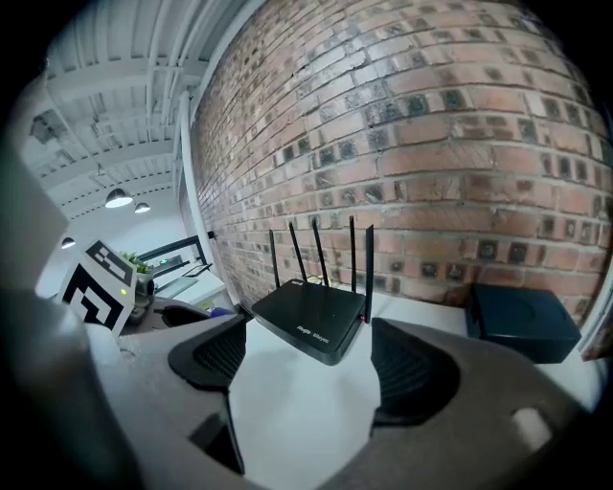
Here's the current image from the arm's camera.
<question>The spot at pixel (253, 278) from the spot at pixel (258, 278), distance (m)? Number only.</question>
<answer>0.073</answer>
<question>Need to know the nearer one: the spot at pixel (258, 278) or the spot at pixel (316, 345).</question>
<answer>spot at pixel (316, 345)</answer>
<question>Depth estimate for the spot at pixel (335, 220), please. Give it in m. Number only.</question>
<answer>0.403</answer>
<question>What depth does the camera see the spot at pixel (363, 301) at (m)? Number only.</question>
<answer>0.293</answer>
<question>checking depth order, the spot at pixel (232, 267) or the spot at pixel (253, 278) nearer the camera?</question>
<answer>spot at pixel (253, 278)</answer>
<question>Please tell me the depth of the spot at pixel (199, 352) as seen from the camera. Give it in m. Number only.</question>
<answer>0.042</answer>
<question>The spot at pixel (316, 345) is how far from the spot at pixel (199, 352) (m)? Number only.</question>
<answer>0.220</answer>
